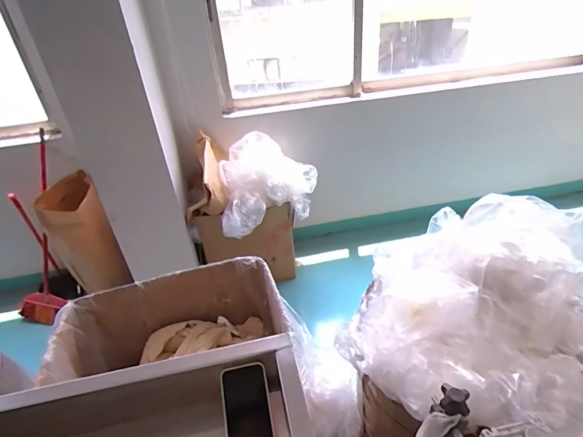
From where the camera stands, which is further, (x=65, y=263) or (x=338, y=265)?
(x=338, y=265)

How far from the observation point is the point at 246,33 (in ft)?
5.895

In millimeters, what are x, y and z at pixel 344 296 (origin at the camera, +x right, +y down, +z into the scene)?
(367, 542, 2436)

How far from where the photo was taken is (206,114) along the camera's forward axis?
74.87 inches

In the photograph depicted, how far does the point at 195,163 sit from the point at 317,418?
142.5 cm

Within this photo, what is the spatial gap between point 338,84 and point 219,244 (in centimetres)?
112.7

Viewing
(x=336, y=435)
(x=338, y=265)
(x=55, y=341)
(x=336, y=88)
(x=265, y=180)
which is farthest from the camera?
(x=338, y=265)

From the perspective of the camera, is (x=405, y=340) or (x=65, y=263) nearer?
(x=405, y=340)

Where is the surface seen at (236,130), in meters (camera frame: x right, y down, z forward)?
(-0.315, -0.503, 2.024)

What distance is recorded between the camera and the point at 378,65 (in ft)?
6.692

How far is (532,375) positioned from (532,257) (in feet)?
0.847

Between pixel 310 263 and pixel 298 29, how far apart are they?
1.353 metres

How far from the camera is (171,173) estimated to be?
162.5 centimetres

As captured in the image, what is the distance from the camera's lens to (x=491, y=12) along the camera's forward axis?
2.280 metres

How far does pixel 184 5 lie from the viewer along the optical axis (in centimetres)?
154.5

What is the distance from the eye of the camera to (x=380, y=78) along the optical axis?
6.883ft

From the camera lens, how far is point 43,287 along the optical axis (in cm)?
201.7

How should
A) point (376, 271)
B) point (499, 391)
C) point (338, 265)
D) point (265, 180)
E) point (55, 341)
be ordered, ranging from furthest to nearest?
point (338, 265) → point (265, 180) → point (376, 271) → point (55, 341) → point (499, 391)

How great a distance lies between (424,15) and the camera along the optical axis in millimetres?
2008

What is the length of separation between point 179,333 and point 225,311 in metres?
0.155

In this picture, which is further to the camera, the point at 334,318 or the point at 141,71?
the point at 334,318

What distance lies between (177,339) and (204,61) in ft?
4.301

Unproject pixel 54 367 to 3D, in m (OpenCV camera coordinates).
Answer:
(-0.580, 0.364, 0.865)
